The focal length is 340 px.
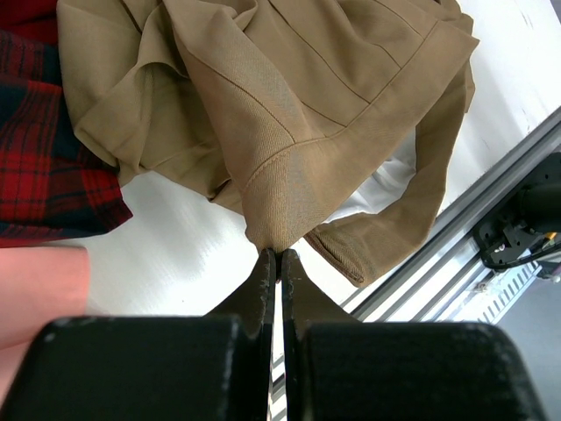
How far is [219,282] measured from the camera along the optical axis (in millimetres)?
338

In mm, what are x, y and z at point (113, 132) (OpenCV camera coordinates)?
(-127, -56, 256)

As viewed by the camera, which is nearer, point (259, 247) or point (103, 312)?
point (259, 247)

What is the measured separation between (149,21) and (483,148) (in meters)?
0.43

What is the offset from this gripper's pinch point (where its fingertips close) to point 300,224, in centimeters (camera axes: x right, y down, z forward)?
(1.0, -1.0, 0.6)

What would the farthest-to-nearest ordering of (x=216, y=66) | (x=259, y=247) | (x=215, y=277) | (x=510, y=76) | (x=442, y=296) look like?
(x=510, y=76) → (x=442, y=296) → (x=215, y=277) → (x=216, y=66) → (x=259, y=247)

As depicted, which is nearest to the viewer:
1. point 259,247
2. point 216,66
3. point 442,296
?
point 259,247

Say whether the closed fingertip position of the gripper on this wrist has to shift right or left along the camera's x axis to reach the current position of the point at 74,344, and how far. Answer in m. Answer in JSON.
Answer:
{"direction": "left", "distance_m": 0.018}

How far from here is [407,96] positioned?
30.1 centimetres

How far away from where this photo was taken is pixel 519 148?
0.48m

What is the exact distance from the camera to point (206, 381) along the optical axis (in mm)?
31

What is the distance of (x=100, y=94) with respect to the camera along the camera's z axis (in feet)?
0.82

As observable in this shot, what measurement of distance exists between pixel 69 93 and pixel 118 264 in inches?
5.67

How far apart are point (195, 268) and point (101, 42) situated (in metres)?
0.20

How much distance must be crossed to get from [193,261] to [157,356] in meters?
0.31

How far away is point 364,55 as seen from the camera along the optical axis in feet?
0.99

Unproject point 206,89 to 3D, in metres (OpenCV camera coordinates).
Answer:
(-0.045, -0.069, 0.201)

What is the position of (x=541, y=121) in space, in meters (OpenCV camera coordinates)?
(0.381, -0.124, 0.499)

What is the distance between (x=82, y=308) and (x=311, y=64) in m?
0.29

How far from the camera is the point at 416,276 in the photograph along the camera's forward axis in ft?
1.35

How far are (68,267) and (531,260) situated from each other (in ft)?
1.75

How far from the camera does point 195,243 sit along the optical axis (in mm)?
330

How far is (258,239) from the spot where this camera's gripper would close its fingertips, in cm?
0.9

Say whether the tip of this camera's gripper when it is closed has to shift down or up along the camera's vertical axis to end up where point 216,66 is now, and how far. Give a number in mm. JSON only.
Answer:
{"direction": "up", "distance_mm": 98}

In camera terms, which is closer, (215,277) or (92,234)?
(92,234)

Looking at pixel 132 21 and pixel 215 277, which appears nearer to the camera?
pixel 132 21

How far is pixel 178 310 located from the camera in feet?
1.06
